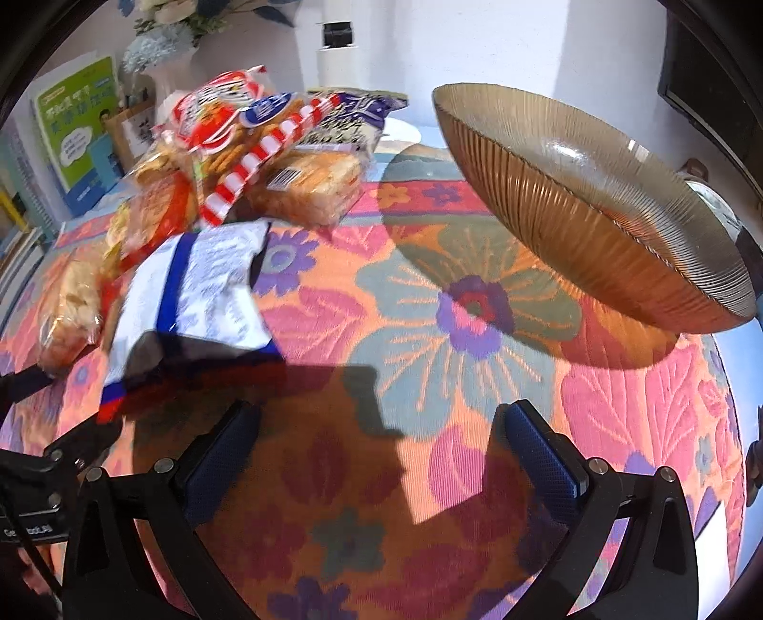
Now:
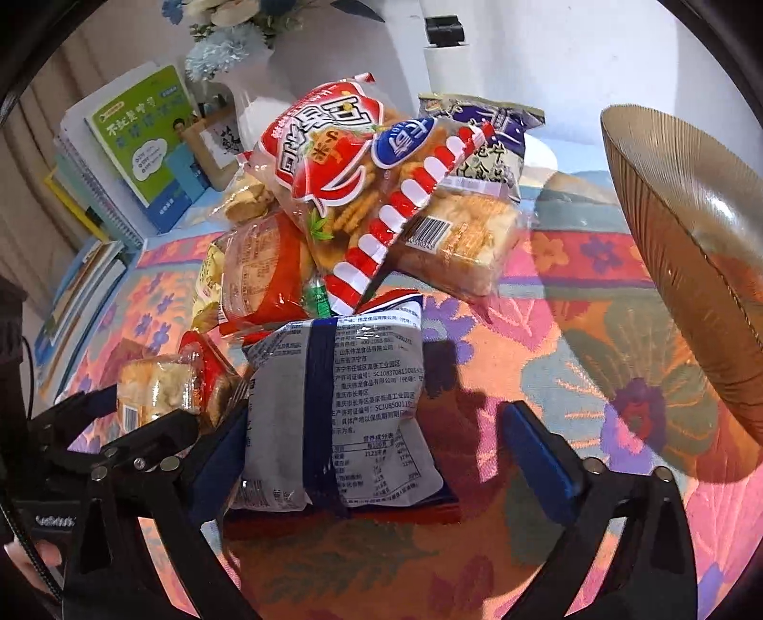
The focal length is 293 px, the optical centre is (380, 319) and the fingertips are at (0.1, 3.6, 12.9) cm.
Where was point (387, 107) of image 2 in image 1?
[268, 89]
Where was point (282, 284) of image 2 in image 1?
[171, 218]
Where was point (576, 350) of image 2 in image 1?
[409, 257]
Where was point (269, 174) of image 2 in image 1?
[171, 138]
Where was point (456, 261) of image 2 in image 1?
[301, 194]
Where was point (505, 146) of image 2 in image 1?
[364, 120]
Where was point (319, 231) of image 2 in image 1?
[199, 173]
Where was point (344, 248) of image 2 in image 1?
[215, 185]
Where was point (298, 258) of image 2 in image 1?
[186, 201]
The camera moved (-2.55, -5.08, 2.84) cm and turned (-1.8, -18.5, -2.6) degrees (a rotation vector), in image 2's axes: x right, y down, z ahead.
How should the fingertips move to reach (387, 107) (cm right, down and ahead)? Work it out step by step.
Match in image 1: (268, 89)
Lens distortion: too large to triangulate
Estimated depth ~ 11.3 cm
Right of the camera ~ 0.4 cm
Down from the camera ~ -10.1 cm
Offset = (right, down, depth) - fingertips = (0.4, -10.1, 11.3) - (0.1, 3.6, 12.9) = (0.3, -13.7, -1.6) cm
Between the fingers? no
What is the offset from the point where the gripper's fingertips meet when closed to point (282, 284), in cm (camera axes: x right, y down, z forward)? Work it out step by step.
Match in image 1: (171, 218)
Lens distortion: too large to triangulate
Estimated depth ~ 13.3 cm
Right of the camera ~ -4.7 cm
Down from the camera ~ -1.7 cm
Offset = (right, down, depth) - fingertips = (-4.7, -1.7, 13.3) - (0.1, 3.6, 12.9) = (-4.8, -5.3, 0.4) cm
Between the fingers? no
